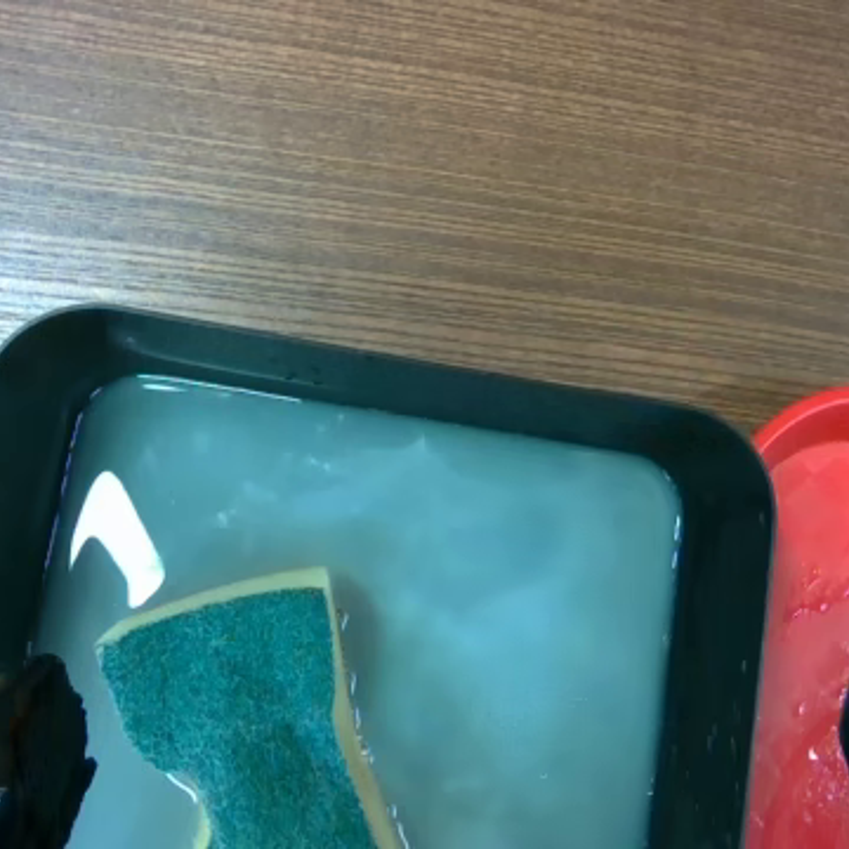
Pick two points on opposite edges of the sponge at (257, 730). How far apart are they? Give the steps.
Actual size ≈ 4.7 cm
Edges: (150, 759), (350, 706)
Apparent size = √((350 − 150)² + (759 − 706)²) = 207 px
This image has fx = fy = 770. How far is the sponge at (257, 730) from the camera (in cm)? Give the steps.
Distance from the camera = focal length × actual size ÷ apparent size = 770 × 4.7 ÷ 207 = 17.5 cm
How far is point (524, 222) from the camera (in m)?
0.234
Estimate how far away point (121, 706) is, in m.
0.175
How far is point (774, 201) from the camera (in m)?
0.242
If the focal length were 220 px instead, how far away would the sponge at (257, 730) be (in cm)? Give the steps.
Distance from the camera = focal length × actual size ÷ apparent size = 220 × 4.7 ÷ 207 = 5.0 cm
